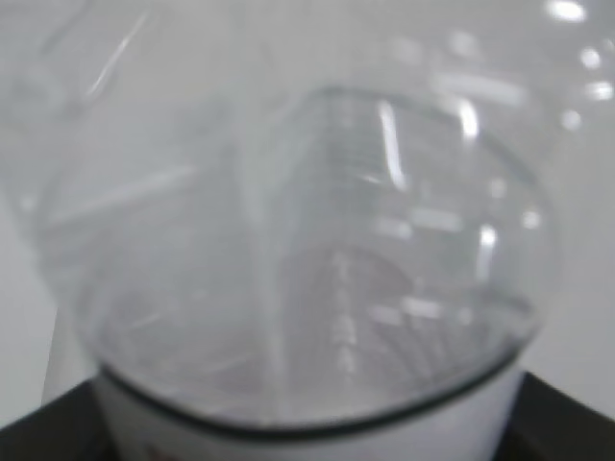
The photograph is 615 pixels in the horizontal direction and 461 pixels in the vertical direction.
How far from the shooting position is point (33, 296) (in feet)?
1.278

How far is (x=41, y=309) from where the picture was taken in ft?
1.311

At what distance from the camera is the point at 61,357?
1.319 feet

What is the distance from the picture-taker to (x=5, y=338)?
0.359m

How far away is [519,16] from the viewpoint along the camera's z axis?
38.9cm

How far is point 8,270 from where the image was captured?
361 mm

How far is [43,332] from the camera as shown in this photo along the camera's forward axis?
1.318ft

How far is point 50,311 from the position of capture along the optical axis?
410 millimetres
